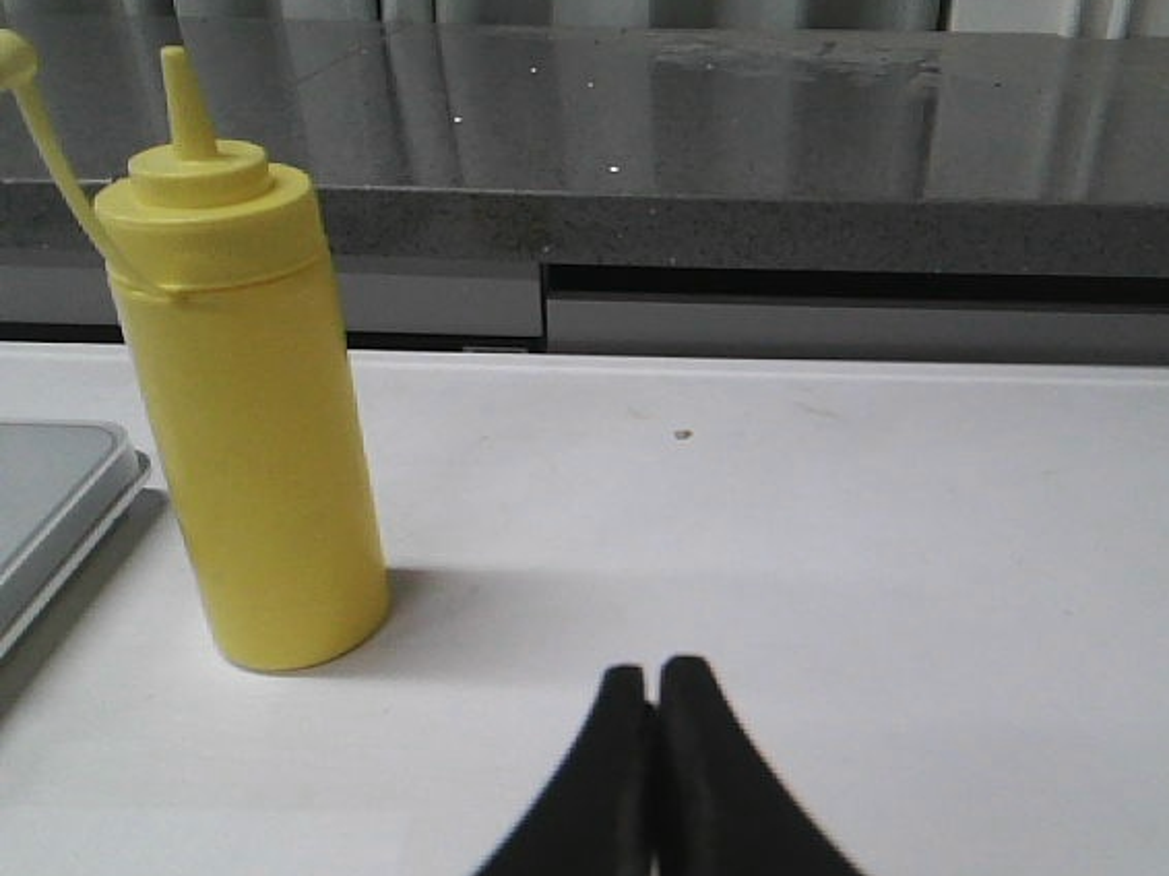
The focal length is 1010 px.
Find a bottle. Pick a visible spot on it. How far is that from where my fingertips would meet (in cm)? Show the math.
Where the fingertips would meet: pixel (680, 740), depth ~ 11.7 cm
Bottle: pixel (209, 236), depth ~ 27.7 cm
Forward = object depth - fingertip depth = 27.7 - 11.7 = 16.0 cm
Right of the fingertips ~ -12.3 cm
Down from the fingertips ~ -9.3 cm
Distance = sqrt(forward**2 + right**2 + down**2) = sqrt(16.0**2 + (-12.3)**2 + (-9.3)**2) = 22.2 cm
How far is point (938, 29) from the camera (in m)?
1.060
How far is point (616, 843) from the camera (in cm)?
7.7
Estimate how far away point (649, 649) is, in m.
0.369
